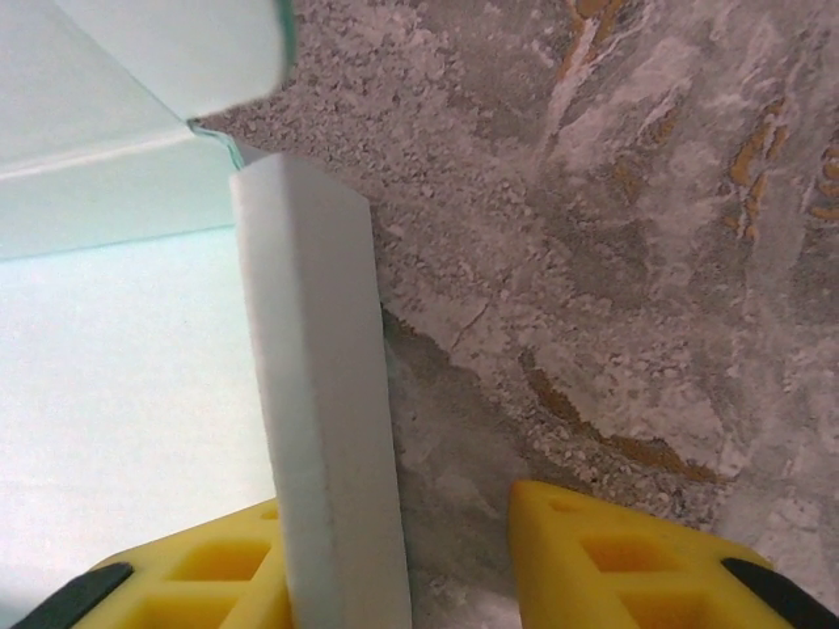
What's the distance from the claw tips to the paper box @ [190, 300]? Round it. Answer: I estimate 6 cm.
